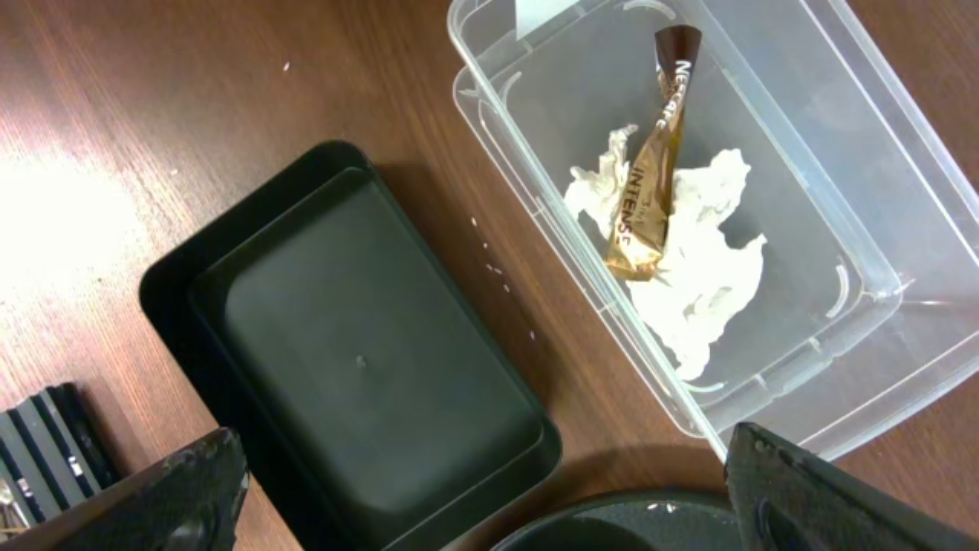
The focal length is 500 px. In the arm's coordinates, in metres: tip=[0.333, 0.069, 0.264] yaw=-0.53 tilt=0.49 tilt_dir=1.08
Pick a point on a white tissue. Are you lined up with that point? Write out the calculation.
White tissue: pixel (701, 290)
Where the gripper would land: (495, 335)
Offset right in the image ≈ 0.141 m
Offset up in the image ≈ 0.035 m
Image right, in the arm's axes = (cos(yaw), sin(yaw)) = (cos(-0.53), sin(-0.53)) = (0.863, -0.506)
Image up, in the arm's axes = (-sin(yaw), cos(yaw)) = (0.506, 0.863)
Move = offset right · image right + offset up · image up = 0.141 · (0.863, -0.506) + 0.035 · (0.506, 0.863) = (0.139, -0.041) m
Target = tip + move = (0.333, 0.069) + (0.139, -0.041) = (0.472, 0.028) m
Length of the move = √(0.139² + (-0.041)²) = 0.145 m
Lined up (within 0.02 m)? 0.145 ≥ 0.02, so no
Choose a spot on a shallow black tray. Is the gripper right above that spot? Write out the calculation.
Shallow black tray: pixel (338, 354)
Where the gripper would land: (495, 335)
Offset right in the image ≈ -0.117 m
Offset up in the image ≈ -0.015 m
Image right, in the arm's axes = (cos(yaw), sin(yaw)) = (cos(-0.53), sin(-0.53)) = (0.863, -0.506)
Image up, in the arm's axes = (-sin(yaw), cos(yaw)) = (0.506, 0.863)
Move = offset right · image right + offset up · image up = -0.117 · (0.863, -0.506) + (-0.015) · (0.506, 0.863) = (-0.109, 0.046) m
Target = tip + move = (0.333, 0.069) + (-0.109, 0.046) = (0.224, 0.115) m
Length of the move = √((-0.109)² + 0.046²) = 0.118 m
Lined up (within 0.02 m)? 0.118 ≥ 0.02, so no
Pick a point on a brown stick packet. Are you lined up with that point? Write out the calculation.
Brown stick packet: pixel (637, 242)
Where the gripper would land: (495, 335)
Offset right in the image ≈ 0.094 m
Offset up in the image ≈ 0.065 m
Image right, in the arm's axes = (cos(yaw), sin(yaw)) = (cos(-0.53), sin(-0.53)) = (0.863, -0.506)
Image up, in the arm's axes = (-sin(yaw), cos(yaw)) = (0.506, 0.863)
Move = offset right · image right + offset up · image up = 0.094 · (0.863, -0.506) + 0.065 · (0.506, 0.863) = (0.114, 0.009) m
Target = tip + move = (0.333, 0.069) + (0.114, 0.009) = (0.447, 0.078) m
Length of the move = √(0.114² + 0.009²) = 0.114 m
Lined up (within 0.02 m)? 0.114 ≥ 0.02, so no
